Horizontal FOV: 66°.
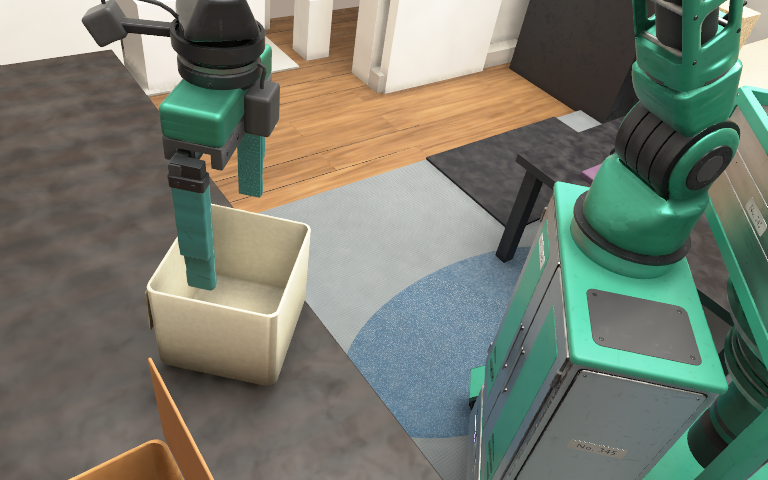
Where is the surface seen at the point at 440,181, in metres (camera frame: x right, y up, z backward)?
(0.222, 0.230, -2.342)

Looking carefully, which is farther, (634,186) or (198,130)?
(634,186)

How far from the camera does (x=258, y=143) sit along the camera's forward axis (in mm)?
594

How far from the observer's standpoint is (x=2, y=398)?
54.5cm

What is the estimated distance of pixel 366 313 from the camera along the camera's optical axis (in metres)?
1.79

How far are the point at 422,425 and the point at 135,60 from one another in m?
2.00

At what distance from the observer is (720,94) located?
71.6 centimetres

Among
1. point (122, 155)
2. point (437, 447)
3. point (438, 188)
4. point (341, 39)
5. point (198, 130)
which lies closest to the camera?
point (198, 130)

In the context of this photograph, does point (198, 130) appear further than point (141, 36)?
No

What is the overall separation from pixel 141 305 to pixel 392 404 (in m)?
1.04

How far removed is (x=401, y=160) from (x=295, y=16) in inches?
40.65

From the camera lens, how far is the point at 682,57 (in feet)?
2.16

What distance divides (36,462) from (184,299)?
0.18 metres

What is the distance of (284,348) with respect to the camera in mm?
598

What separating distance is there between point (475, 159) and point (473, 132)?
0.27m

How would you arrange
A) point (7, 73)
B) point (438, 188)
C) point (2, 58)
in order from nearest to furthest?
point (7, 73)
point (2, 58)
point (438, 188)

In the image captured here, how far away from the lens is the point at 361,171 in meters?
2.35

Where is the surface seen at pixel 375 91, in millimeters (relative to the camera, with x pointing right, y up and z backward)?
(-40, 706, -2835)

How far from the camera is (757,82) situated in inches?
92.31

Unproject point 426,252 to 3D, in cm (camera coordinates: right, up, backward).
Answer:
(14.5, -4.3, -202.9)

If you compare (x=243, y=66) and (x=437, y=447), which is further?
(x=437, y=447)

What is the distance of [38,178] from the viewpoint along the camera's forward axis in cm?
77.0

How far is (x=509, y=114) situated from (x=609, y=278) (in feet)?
6.87
